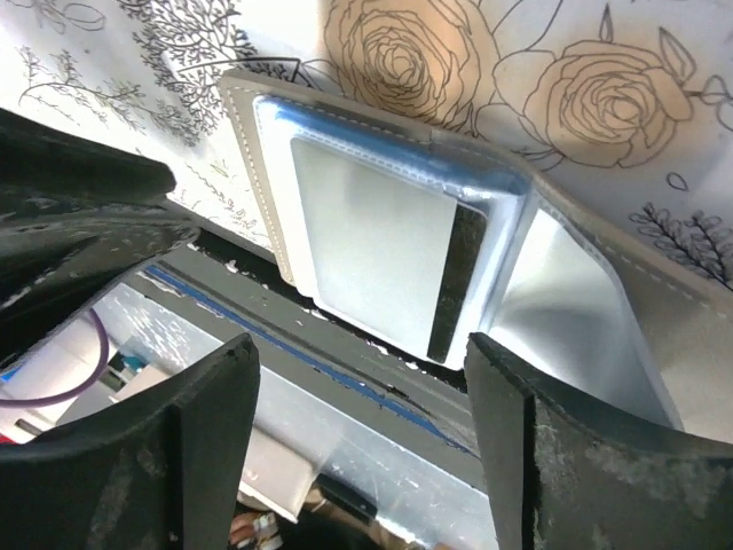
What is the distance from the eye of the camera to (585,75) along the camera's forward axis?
88 millimetres

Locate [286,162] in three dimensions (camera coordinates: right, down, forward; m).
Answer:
(-0.021, -0.030, 0.134)

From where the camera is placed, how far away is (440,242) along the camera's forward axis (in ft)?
0.420

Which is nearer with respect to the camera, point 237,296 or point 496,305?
point 496,305

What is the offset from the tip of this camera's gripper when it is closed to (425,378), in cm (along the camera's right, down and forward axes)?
(2.8, 2.7, 7.7)

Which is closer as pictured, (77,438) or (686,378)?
(77,438)

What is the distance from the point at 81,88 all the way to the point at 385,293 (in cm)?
14.0

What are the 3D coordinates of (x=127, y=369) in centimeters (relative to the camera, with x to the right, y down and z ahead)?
(-35.9, 14.2, 73.8)

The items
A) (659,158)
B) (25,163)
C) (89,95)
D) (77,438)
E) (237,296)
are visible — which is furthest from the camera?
(237,296)

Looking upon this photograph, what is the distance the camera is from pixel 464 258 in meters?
0.128

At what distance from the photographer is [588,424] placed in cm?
7.8

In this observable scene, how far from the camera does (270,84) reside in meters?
0.126

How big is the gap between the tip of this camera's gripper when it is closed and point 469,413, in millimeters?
102

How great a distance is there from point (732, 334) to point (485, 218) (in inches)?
2.34

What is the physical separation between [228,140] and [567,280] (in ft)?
0.370

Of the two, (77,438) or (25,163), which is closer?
(77,438)

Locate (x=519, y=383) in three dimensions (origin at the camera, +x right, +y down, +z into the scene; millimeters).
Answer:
(31, 22, 100)

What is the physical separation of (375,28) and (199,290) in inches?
8.99

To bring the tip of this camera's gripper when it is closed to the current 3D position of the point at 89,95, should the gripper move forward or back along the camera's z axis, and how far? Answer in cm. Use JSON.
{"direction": "forward", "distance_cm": 3.9}

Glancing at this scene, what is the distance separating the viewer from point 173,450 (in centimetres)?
8.3

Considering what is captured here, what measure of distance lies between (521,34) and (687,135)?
34mm

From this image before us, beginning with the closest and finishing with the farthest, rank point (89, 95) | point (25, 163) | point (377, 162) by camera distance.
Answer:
point (377, 162), point (25, 163), point (89, 95)

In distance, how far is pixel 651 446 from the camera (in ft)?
0.211

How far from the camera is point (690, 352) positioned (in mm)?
117

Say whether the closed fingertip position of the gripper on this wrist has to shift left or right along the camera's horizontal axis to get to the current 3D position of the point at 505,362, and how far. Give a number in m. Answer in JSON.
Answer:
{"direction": "right", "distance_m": 0.033}

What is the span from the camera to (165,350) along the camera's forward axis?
0.511 meters
